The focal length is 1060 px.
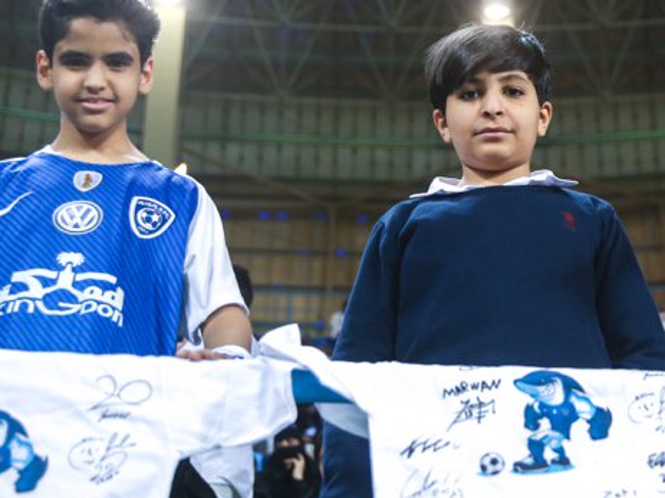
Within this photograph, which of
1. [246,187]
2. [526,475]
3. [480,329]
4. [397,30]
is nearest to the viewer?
[526,475]

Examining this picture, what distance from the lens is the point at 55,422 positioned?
5.75 ft

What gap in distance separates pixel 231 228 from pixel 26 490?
24490mm

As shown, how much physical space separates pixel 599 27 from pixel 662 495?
21.8m

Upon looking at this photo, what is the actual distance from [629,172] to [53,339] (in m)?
23.6

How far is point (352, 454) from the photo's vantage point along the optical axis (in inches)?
80.6

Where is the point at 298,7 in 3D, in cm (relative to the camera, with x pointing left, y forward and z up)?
(75, 2316, 527)

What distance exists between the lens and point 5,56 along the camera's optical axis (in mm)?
25356

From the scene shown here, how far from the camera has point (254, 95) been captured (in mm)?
25916

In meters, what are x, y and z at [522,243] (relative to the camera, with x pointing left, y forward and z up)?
(-0.42, 2.31, 0.01)

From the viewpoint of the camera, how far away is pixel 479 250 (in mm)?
2315

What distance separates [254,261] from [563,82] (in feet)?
28.2

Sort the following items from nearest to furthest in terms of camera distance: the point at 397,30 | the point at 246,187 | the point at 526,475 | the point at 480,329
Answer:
1. the point at 526,475
2. the point at 480,329
3. the point at 397,30
4. the point at 246,187

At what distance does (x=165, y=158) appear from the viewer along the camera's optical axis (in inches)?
660

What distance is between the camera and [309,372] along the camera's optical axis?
1794mm

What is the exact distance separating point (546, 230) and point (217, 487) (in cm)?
89

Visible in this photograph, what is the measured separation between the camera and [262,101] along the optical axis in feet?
85.2

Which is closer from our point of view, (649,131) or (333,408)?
(333,408)

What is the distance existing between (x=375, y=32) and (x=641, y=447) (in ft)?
74.7

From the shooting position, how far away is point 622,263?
2.36 meters

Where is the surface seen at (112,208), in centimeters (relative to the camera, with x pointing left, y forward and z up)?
(49, 250, 9)

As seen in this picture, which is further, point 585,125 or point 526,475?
point 585,125
